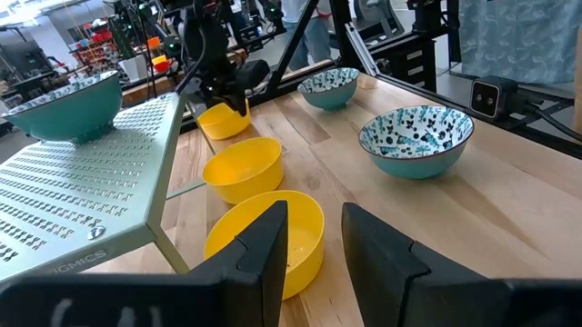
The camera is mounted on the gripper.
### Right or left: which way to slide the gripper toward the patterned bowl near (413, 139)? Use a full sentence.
The lateral correction needed for the patterned bowl near (413, 139) is to the right.

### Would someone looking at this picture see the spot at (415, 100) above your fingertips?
Yes.

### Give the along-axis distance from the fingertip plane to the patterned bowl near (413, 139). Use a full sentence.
In the gripper's forward direction, the gap from the tips to the patterned bowl near (413, 139) measures 28.8 cm.

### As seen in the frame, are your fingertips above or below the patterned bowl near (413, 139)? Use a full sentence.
In the frame, the fingertips are below the patterned bowl near (413, 139).

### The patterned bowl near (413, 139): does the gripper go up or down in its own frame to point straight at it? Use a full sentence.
For pointing at the patterned bowl near (413, 139), the required vertical shift in gripper coordinates is down.

